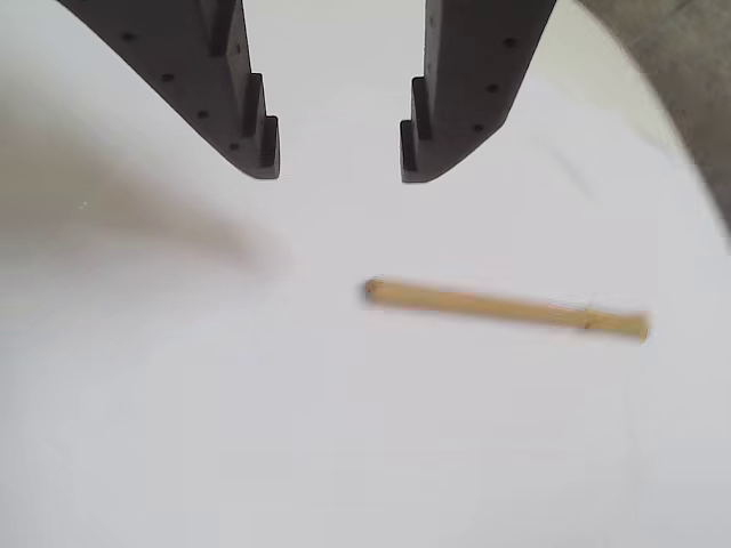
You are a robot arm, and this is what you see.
<question>From the camera, how far is the worktop at (x=342, y=458)?</question>
<answer>141 millimetres, roughly.</answer>
<question>depth from camera for the pen at (x=505, y=308)</question>
<answer>About 202 millimetres from the camera.</answer>
<question>Depth to the spot at pixel (x=393, y=407), please.</question>
<answer>157 millimetres from the camera.</answer>
<question>How far does the camera sit from the spot at pixel (x=399, y=474)?</question>
<answer>Around 148 millimetres.</answer>
<question>which is nearer, the spot at pixel (x=468, y=328) or the spot at pixel (x=374, y=461)</question>
<answer>Pretty sure it's the spot at pixel (x=374, y=461).</answer>
<question>depth of the spot at pixel (x=98, y=414)</question>
<answer>115 millimetres, roughly.</answer>
<question>Is it more than 70 millimetres from the camera to the spot at pixel (x=505, y=488)?</question>
<answer>yes</answer>
